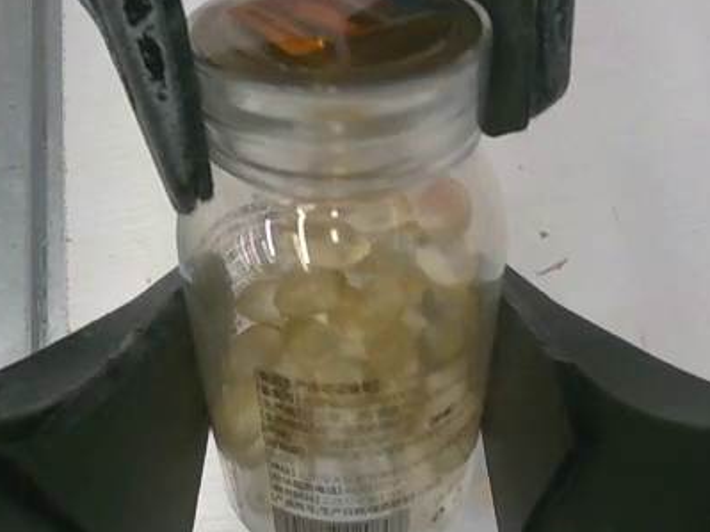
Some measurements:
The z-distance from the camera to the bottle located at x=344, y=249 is 8.5 cm.
